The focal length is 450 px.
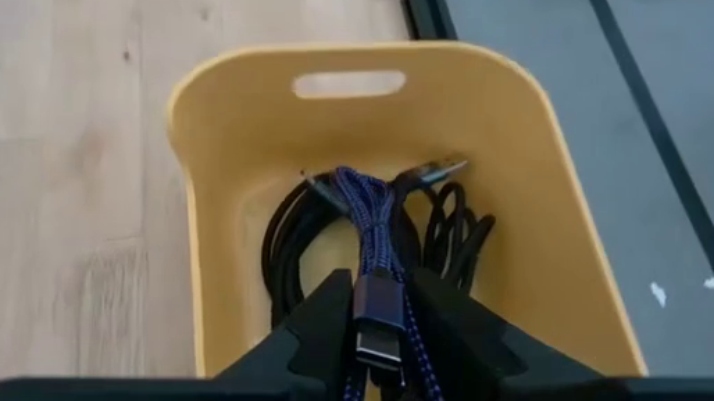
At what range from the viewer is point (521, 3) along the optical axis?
5.134 ft

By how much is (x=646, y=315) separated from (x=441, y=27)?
4.083 feet

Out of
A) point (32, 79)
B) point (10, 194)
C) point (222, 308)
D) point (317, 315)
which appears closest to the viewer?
point (317, 315)

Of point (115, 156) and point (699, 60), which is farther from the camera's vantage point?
point (699, 60)

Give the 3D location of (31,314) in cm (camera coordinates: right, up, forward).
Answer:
(-14.0, -4.9, 18.2)

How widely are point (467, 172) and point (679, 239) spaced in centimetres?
140.4

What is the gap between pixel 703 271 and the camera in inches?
50.77

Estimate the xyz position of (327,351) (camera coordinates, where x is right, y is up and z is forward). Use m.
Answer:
(-0.004, -0.022, 0.065)

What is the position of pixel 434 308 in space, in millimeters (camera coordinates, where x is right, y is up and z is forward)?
(14, -20, 82)

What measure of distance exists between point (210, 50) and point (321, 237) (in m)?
0.127

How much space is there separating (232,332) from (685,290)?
4.714 ft

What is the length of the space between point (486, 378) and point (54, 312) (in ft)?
0.638

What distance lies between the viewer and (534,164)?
0.179m

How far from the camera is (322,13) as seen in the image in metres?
0.276

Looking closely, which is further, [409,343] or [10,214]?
[10,214]

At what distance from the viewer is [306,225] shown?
201 mm

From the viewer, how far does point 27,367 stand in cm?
17.5

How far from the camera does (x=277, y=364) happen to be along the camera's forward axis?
2.36 inches

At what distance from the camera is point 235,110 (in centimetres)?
17.1

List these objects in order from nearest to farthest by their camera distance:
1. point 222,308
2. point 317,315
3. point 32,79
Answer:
1. point 317,315
2. point 222,308
3. point 32,79

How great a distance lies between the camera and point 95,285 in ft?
0.630

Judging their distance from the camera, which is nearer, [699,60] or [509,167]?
[509,167]

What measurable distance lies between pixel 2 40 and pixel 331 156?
18.9 cm
